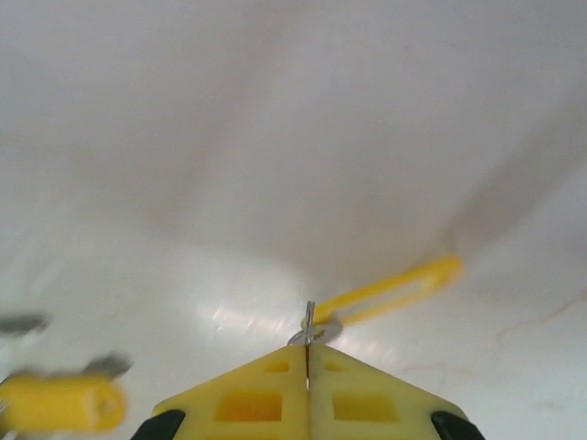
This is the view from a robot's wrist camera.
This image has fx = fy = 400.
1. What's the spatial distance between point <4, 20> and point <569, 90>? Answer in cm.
About 16.1cm, straight-line.
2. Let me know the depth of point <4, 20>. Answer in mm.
About 119mm.
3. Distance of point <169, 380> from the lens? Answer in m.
It's about 0.142m away.
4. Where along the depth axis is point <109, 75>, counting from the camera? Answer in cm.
Somewhere near 11.9cm.
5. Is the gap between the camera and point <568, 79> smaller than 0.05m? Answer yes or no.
No.
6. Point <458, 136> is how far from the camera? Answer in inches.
About 4.4in.
